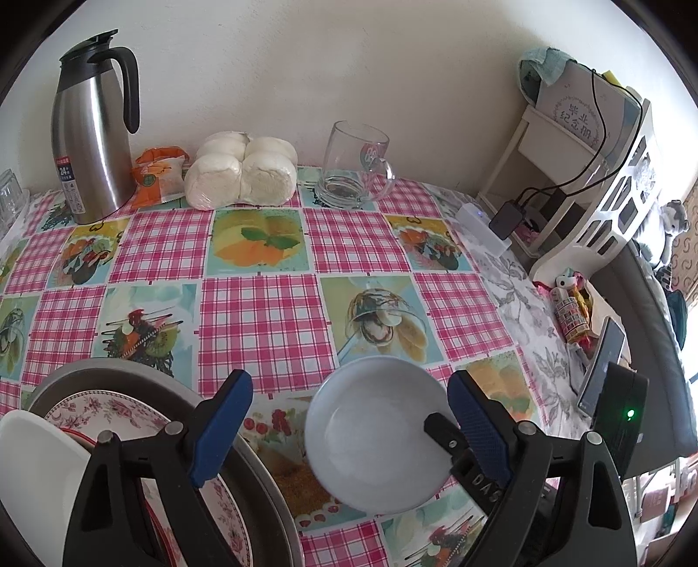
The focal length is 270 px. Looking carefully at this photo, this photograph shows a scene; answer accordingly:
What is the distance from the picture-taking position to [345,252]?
320 millimetres

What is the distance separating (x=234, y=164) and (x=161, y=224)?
0.120 metres

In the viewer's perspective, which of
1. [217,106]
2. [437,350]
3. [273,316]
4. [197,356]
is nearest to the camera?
[197,356]

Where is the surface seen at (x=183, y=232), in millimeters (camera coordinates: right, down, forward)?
(-198, -81, 272)

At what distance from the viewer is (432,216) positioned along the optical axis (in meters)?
0.433

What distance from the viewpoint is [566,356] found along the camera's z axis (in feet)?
1.113

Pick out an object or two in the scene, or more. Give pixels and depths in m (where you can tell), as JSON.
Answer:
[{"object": "steel thermos", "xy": [91, 135]}, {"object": "white power strip", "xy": [480, 230], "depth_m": 0.432}, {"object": "phone", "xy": [601, 362]}, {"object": "orange snack packet", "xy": [157, 174], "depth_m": 0.265}, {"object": "metal tray", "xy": [244, 462], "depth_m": 0.123}, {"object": "shelf", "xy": [556, 148]}]

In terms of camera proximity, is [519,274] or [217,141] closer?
[217,141]

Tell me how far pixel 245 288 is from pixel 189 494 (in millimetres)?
230

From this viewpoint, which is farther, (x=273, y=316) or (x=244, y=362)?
(x=273, y=316)

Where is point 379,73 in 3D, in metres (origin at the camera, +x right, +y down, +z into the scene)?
(0.055, -0.390, 0.337)

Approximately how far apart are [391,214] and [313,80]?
0.888 feet

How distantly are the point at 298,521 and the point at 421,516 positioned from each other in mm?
104

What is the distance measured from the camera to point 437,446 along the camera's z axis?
0.166 meters

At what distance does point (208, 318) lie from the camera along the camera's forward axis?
0.746 feet

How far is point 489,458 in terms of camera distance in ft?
0.227

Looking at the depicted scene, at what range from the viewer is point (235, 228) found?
296 millimetres

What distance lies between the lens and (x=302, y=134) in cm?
41.1
